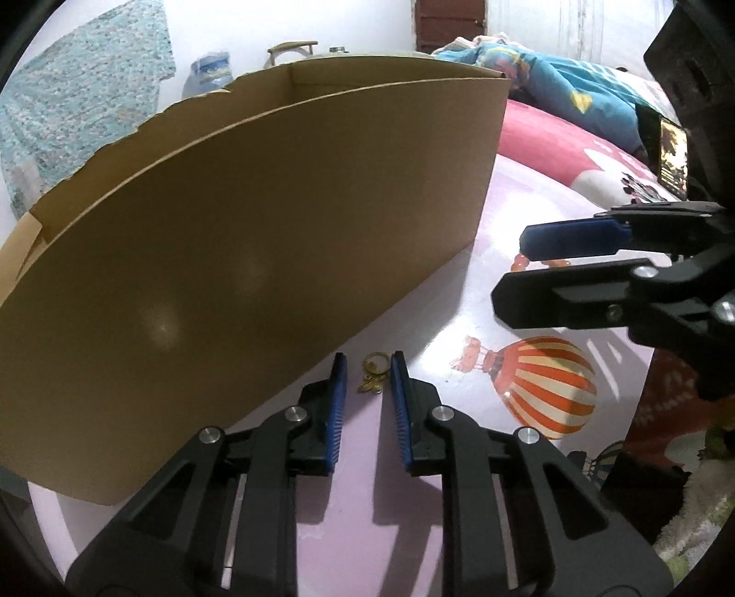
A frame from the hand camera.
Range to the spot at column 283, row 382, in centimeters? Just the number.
12.0

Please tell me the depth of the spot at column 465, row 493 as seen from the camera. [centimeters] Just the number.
4.7

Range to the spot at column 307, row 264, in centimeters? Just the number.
8.5

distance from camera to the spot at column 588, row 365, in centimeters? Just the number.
11.9

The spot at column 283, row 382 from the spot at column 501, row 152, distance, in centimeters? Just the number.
29.2

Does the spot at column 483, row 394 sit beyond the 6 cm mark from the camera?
yep

